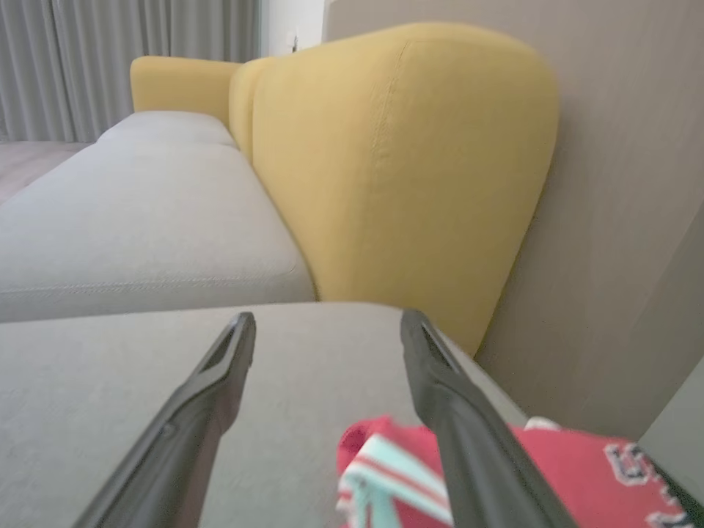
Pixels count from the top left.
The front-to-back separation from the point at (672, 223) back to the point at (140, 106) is 1880 mm.
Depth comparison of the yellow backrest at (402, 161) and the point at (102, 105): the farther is the point at (102, 105).
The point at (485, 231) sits 543 mm from the camera.
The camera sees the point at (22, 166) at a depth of 2081 mm.
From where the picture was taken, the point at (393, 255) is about 516 mm away.
